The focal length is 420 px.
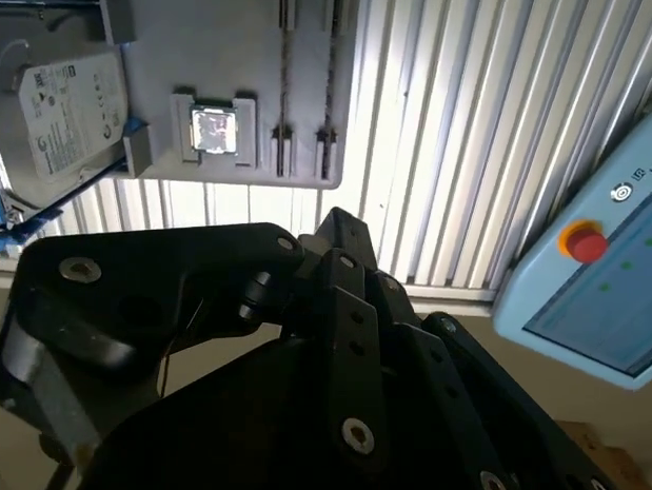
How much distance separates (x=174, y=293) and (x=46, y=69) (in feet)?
0.713

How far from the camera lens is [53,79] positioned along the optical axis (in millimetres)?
231

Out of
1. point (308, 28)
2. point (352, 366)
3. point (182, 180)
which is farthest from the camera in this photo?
point (182, 180)

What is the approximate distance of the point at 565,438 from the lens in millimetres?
86

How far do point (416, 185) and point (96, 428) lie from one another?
0.340 meters

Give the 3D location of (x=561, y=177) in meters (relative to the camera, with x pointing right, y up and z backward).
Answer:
(0.211, 0.060, -0.368)

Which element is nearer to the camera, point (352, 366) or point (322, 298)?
point (352, 366)

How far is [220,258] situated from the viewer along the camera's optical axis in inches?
3.67

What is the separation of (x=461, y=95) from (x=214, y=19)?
19.7 centimetres

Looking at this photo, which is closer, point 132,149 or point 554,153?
point 132,149

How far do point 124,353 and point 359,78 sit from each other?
305mm

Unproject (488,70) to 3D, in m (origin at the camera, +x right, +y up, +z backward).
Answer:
(0.127, 0.137, -0.323)

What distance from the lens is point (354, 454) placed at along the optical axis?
2.33 inches

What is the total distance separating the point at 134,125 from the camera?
0.321 metres

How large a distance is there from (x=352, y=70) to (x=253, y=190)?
13.1cm

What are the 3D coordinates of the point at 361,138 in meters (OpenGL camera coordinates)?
(0.030, 0.089, -0.348)

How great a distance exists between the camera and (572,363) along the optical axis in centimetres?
43.8

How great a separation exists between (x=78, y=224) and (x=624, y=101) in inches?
19.15

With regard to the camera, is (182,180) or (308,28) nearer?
(308,28)

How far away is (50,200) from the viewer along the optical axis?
0.773 ft

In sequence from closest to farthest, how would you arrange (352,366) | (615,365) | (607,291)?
1. (352,366)
2. (607,291)
3. (615,365)

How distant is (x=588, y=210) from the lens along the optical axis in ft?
1.143

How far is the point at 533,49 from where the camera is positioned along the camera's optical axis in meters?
0.316
